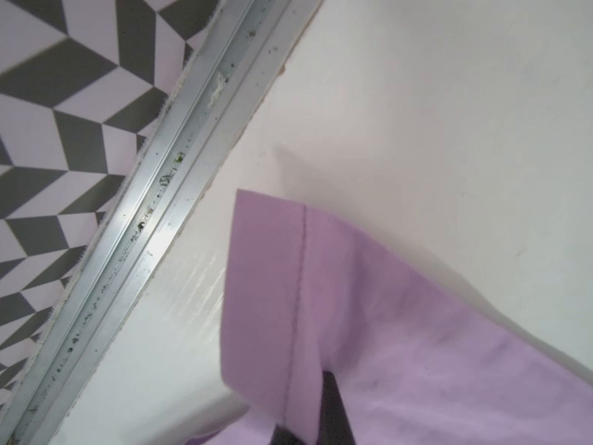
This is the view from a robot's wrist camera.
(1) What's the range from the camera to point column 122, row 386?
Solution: 6.0 in
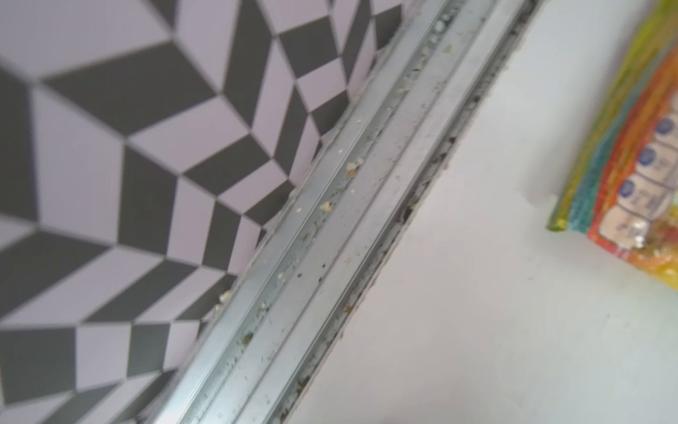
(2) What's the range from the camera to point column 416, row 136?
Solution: 5.9 in
